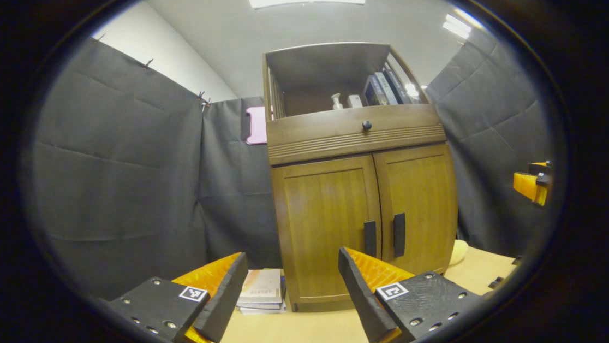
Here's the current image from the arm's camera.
- Looking at this photo, what's the depth of the shoe cabinet at column 362, row 187, in millimetres?
= 392
- Could you tell me how far apart the shoe cabinet at column 362, row 187 and the surface at column 397, row 183 really are, in millimetres?
= 88
- What's the camera depth reading for the surface at column 330, row 205, in millimetres?
= 392
- Quick one: depth of the surface at column 344, row 272, in millimetres?
= 113
- Depth reading at the surface at column 358, row 190, in millimetres?
= 392
- Say which is more distant from the camera: the surface at column 268, row 219 or the surface at column 365, row 203.
= surface at column 268, row 219
- Give me the range from the camera to the surface at column 397, row 183. [millimetres]
= 369
